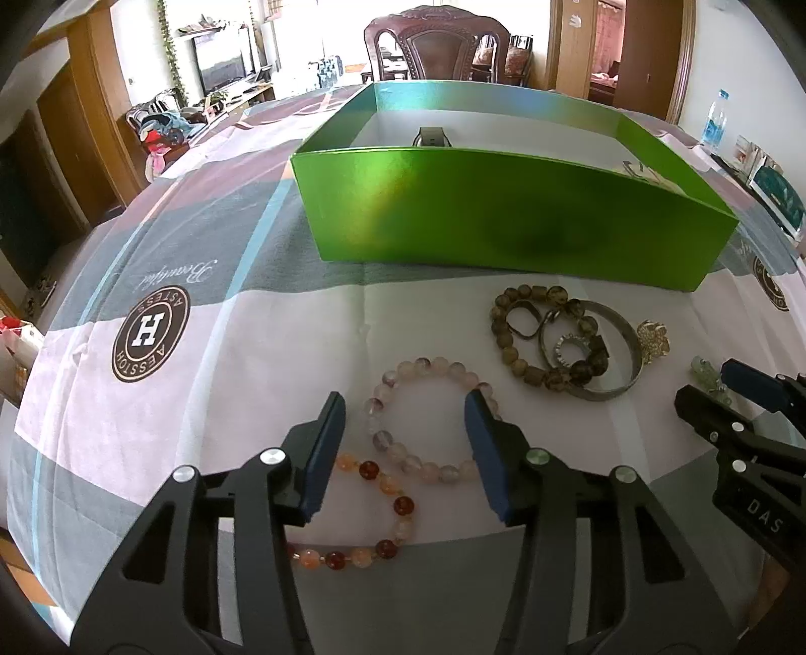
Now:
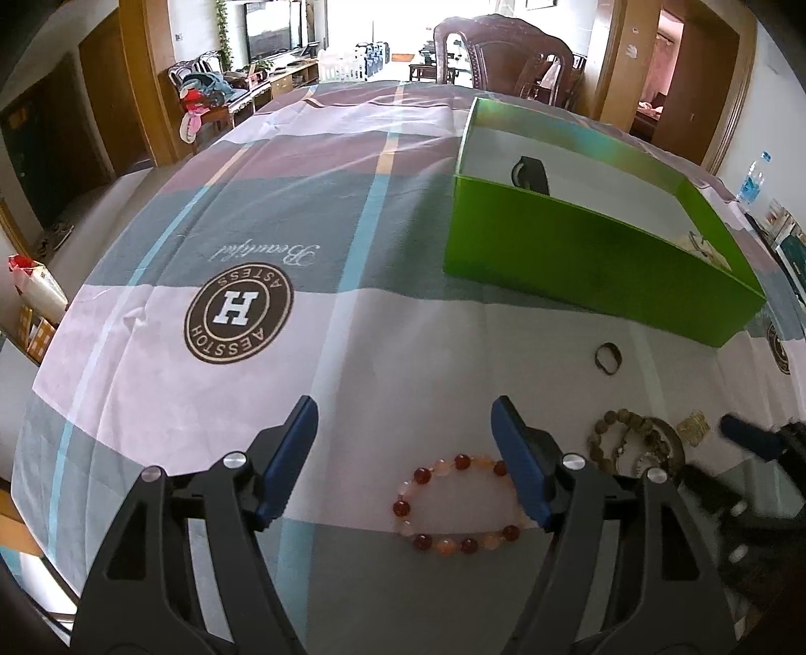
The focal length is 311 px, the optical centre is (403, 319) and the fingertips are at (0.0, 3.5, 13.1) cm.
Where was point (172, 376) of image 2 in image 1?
[102, 397]
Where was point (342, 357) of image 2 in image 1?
[215, 361]
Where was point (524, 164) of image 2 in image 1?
[422, 134]
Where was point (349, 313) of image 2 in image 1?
[227, 318]
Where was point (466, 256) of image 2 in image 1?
[340, 237]
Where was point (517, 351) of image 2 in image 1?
[398, 330]
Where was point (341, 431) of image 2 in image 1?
[211, 431]
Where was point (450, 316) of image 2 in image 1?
[324, 304]
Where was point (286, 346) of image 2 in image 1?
[179, 357]
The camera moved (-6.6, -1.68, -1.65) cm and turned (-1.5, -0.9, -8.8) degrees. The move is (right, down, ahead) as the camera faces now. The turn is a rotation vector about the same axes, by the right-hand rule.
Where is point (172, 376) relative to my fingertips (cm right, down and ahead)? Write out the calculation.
Match in image 1: (102, 397)
Lens distortion: too large to triangulate
Estimated depth ~ 15.0 cm
Right of the camera ~ -14.3 cm
Down from the camera ~ 3.5 cm
From the fingertips = (right, down, depth) - fingertips = (-14.3, 3.5, 15.0) - (0.0, 3.5, 13.1) = (-14.3, 0.0, 1.9) cm
Between the fingers? no
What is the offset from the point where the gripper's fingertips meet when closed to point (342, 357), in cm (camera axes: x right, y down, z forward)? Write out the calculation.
Match in image 1: (215, 361)
Lens distortion: too large to triangulate
Estimated depth ~ 16.4 cm
Right of the camera = (x - centre x) * depth / focal length = (342 - 403) * 16.4 / 311 = -3.2 cm
Down from the camera = (y - centre y) * depth / focal length = (357 - 319) * 16.4 / 311 = 2.0 cm
From the fingertips = (right, down, depth) - fingertips = (-3.2, 2.0, 16.4) - (0.0, 3.5, 13.1) = (-3.2, -1.5, 3.3) cm
Between the fingers? no
